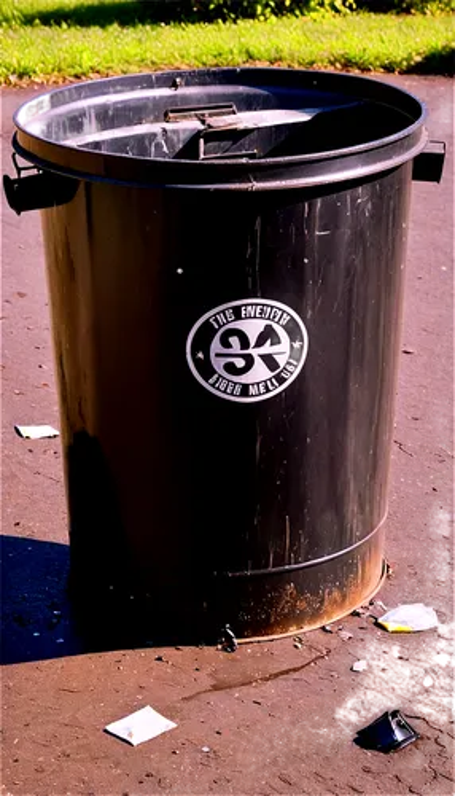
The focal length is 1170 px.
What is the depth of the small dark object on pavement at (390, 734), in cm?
303.5
